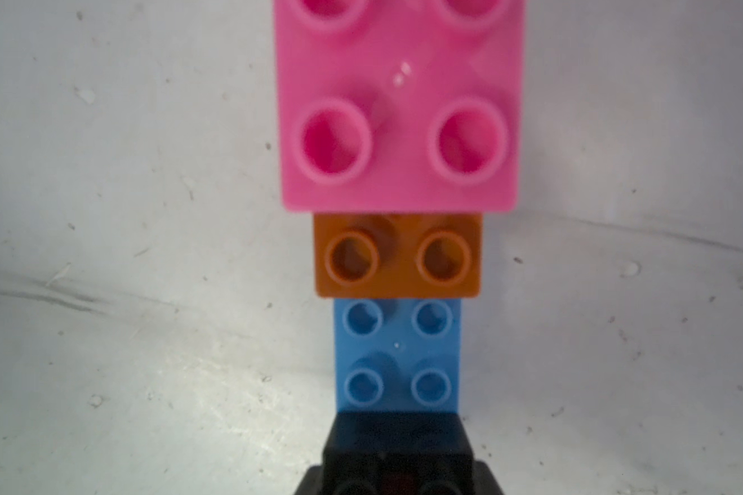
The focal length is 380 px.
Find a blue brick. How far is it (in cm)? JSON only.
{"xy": [397, 337], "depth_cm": 8.9}
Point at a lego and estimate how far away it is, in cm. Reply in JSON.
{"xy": [379, 255], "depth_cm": 7.3}
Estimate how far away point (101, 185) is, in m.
0.105
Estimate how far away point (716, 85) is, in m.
0.101
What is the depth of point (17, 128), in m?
0.102
